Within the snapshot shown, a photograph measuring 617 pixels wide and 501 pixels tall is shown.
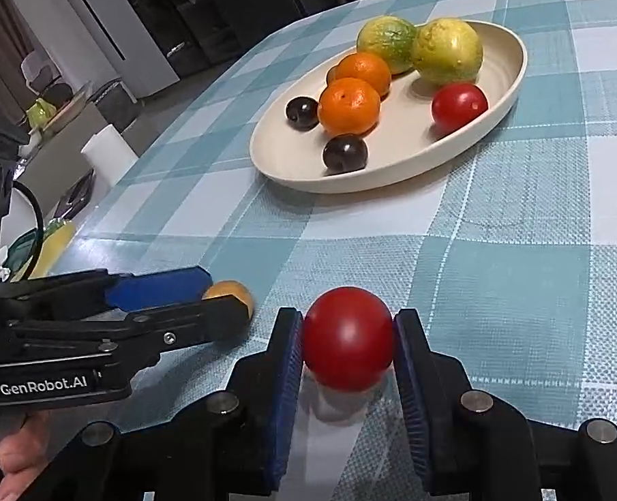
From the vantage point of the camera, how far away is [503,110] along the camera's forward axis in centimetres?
18.9

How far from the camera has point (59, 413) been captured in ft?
0.789

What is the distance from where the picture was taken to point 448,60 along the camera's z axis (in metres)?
0.228

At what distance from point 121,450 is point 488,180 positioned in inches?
7.55

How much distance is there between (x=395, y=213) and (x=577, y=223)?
0.301ft

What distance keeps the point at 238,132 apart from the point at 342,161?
0.192 metres

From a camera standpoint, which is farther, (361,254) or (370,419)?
(361,254)

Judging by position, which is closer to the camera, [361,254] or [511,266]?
[511,266]

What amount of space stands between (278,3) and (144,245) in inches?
76.15

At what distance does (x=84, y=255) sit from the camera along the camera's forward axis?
1.306ft

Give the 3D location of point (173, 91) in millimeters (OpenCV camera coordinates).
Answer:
(-1051, -1187, 2920)

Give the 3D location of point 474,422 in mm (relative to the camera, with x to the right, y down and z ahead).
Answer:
(31, 34, 72)

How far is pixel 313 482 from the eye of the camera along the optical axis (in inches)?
5.40

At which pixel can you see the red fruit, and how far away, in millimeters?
[348, 338], 117 millimeters

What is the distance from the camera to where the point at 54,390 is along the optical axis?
4.81 inches

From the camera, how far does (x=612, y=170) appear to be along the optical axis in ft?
0.512

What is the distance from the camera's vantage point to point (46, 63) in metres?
3.175
